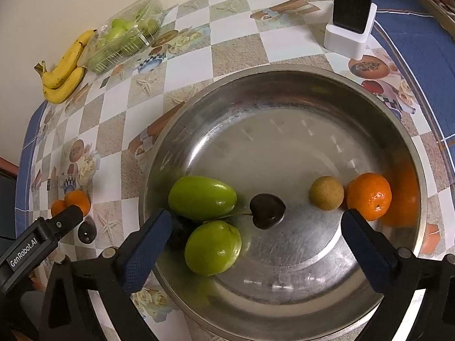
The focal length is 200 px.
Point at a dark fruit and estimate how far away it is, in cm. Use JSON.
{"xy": [267, 207], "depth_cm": 14.0}
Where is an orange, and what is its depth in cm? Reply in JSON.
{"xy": [369, 194], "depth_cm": 12.1}
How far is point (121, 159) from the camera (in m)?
0.205
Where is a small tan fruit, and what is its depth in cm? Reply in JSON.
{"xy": [327, 193], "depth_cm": 13.5}
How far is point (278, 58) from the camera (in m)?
0.209
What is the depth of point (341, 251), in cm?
13.7
